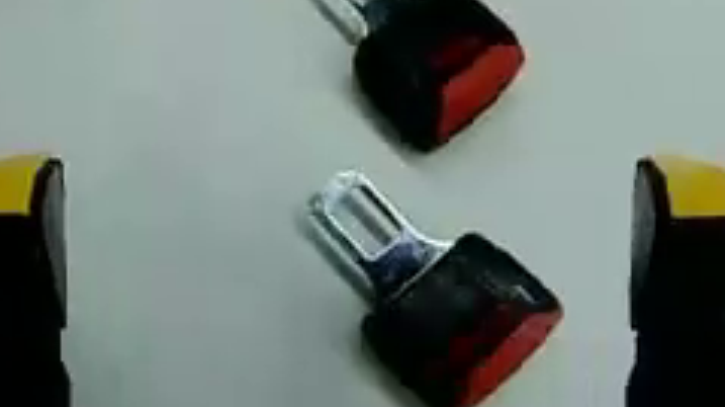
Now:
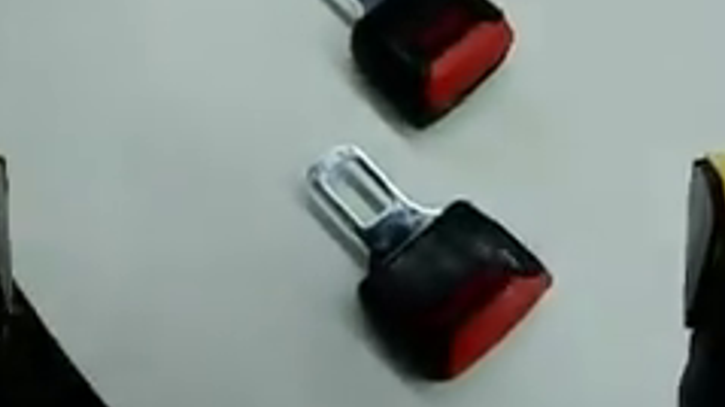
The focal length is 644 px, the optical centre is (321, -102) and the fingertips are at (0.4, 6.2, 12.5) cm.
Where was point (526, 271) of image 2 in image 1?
[540, 306]
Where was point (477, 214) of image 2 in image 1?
[490, 247]
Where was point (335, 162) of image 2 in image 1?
[338, 190]
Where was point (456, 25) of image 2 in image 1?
[469, 47]
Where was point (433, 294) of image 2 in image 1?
[443, 330]
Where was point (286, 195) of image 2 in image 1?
[286, 225]
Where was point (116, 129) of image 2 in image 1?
[93, 142]
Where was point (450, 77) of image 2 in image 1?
[461, 101]
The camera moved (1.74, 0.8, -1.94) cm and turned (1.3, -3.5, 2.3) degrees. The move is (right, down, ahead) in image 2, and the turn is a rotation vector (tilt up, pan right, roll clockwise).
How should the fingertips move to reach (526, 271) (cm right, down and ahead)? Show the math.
Match in image 1: (540, 306)
Lens distortion: too large to triangulate
Depth by eye ≈ 17.9 cm
Right of the camera ≈ 6.8 cm
Down from the camera ≈ 12.3 cm
Offset = (right, down, depth) - fingertips = (6.8, 12.3, 17.9) - (0.4, 6.2, 12.5) = (6.4, 6.1, 5.4) cm
Is that point where the fingertips would close? no
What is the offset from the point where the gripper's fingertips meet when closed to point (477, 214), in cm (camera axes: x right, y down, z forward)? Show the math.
Match in image 1: (490, 247)
Lens distortion: too large to triangulate
Depth by eye ≈ 19.6 cm
Right of the camera ≈ 5.3 cm
Down from the camera ≈ 10.7 cm
Offset = (right, down, depth) - fingertips = (5.3, 10.7, 19.6) - (0.4, 6.2, 12.5) = (4.9, 4.5, 7.1) cm
Is that point where the fingertips would close? no
